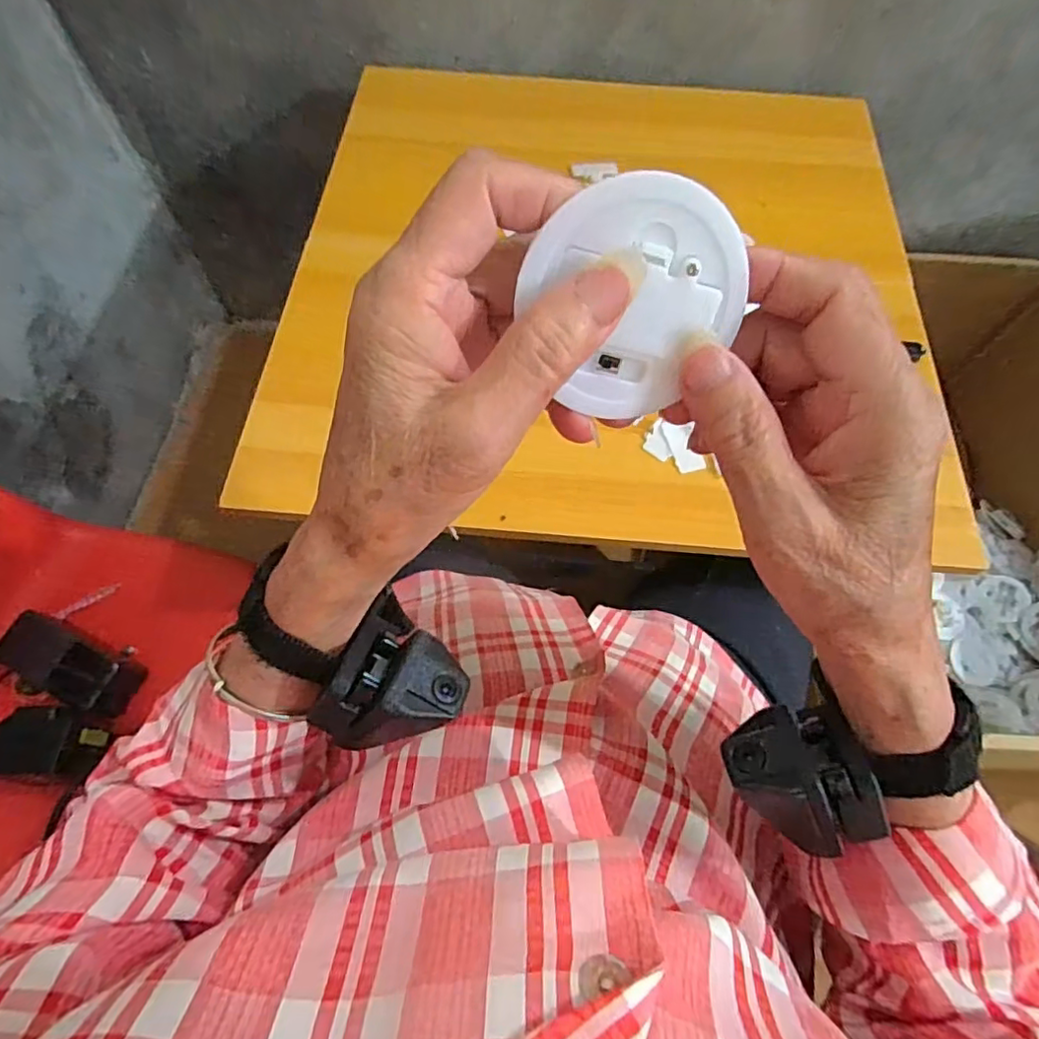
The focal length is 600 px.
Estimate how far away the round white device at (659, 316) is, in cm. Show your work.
Edges: (631, 171), (631, 422)
Real size ≈ 7.2 cm
Size in pixels = 422 - 171 = 251 px
Distance from the camera = focal length · real size / size in pixels = 600 · 7.2 / 251 = 17.2 cm
